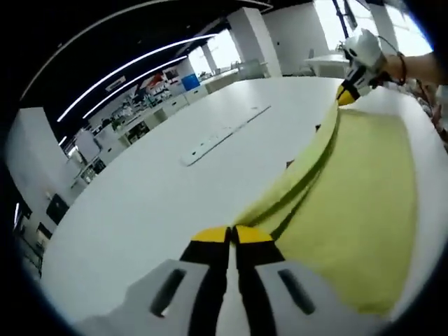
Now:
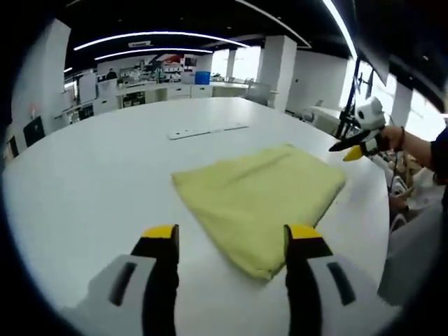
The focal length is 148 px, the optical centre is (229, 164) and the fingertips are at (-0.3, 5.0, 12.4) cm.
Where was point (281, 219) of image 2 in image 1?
[391, 220]
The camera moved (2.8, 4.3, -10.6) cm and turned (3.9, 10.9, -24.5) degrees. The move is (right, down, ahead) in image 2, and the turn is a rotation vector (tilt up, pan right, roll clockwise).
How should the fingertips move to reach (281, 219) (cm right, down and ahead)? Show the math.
Match in image 1: (391, 220)
Lens distortion: too large to triangulate
Depth: about 19.9 cm
Right of the camera: about 7.7 cm
Down from the camera: about 8.1 cm
From the fingertips = (right, down, depth) - fingertips = (7.7, 8.1, 19.9) - (-0.3, 5.0, 12.4) = (8.0, 3.1, 7.5) cm
Between the fingers? no
